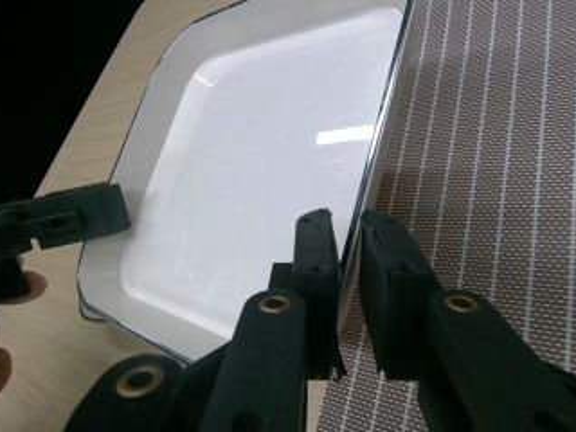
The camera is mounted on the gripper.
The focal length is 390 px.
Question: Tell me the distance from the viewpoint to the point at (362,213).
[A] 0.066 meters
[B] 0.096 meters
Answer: B

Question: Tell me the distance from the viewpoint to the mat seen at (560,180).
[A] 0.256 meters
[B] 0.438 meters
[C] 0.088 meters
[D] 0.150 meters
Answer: D

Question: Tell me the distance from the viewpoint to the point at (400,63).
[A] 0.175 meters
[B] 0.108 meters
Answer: B

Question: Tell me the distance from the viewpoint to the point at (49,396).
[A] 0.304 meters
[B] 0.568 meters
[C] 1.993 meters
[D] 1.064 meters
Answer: A

